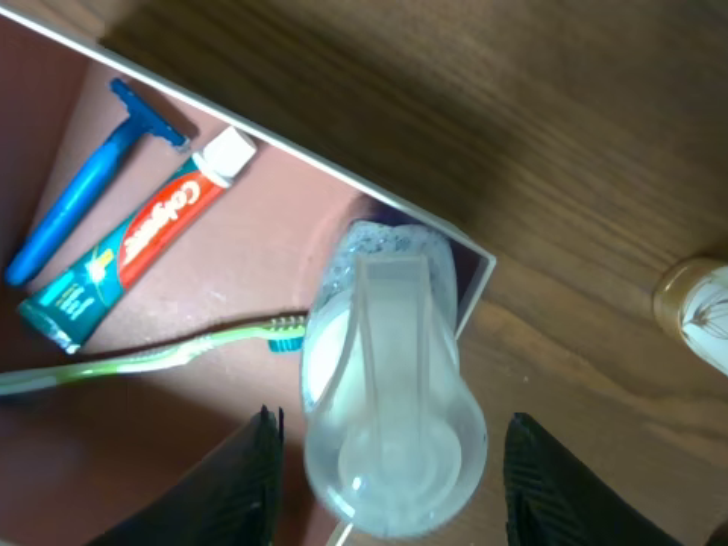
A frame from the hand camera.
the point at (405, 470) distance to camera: 0.09 m
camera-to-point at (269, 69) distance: 0.23 m
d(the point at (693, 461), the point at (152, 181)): 0.34 m
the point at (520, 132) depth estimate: 0.24 m
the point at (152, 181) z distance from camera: 0.24 m
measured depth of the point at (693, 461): 0.28 m
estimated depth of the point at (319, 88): 0.24 m
